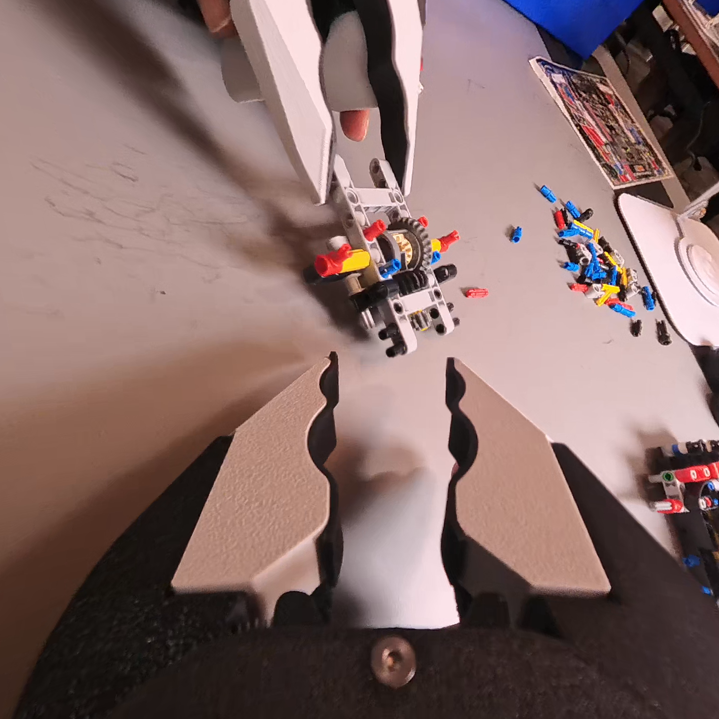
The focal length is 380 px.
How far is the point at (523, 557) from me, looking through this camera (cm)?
Around 6.1 cm.
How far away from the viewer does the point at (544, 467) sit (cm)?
Around 7.9 cm.
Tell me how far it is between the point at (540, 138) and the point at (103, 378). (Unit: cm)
Around 38.8 cm.
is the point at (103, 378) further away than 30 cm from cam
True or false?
False.
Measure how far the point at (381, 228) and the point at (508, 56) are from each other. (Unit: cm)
Around 36.4 cm.
